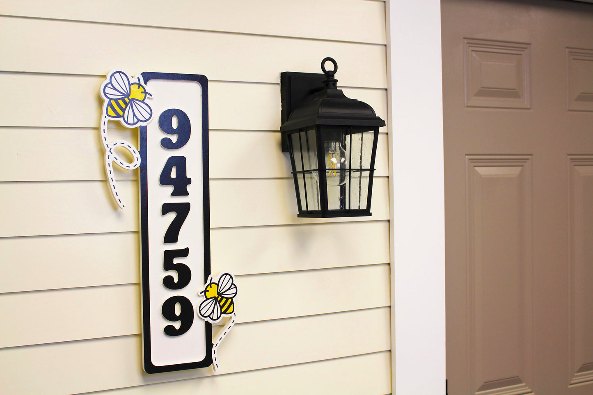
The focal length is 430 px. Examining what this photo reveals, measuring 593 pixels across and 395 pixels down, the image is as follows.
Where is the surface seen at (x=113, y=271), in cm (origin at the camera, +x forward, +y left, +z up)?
(112, 47, -19)

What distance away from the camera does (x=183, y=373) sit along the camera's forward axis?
1165 millimetres

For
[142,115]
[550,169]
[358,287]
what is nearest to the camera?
[142,115]

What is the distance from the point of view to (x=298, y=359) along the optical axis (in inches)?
49.6

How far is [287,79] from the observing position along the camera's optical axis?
125 centimetres

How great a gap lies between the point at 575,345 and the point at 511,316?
1.02ft

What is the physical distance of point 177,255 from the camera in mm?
1144

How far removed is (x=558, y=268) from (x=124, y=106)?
155 centimetres

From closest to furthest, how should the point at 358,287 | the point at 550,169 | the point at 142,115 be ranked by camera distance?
1. the point at 142,115
2. the point at 358,287
3. the point at 550,169

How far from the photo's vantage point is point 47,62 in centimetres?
107

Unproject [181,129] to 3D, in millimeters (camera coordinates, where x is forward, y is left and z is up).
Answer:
(1153, 307, 183)

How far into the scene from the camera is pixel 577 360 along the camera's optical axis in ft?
5.22

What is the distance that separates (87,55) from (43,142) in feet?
0.81

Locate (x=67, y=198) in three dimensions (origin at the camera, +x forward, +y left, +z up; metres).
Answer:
(1.09, 0.58, 0.00)

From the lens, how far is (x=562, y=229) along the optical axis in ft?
5.18

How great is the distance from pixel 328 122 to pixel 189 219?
0.45m

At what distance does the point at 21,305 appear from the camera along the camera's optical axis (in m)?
1.05

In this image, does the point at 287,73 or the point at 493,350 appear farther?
the point at 493,350

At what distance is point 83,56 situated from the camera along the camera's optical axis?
1096 millimetres

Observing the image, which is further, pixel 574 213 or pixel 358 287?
pixel 574 213

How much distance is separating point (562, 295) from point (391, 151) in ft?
2.87

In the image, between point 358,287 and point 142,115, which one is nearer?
point 142,115

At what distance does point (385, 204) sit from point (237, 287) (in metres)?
0.52
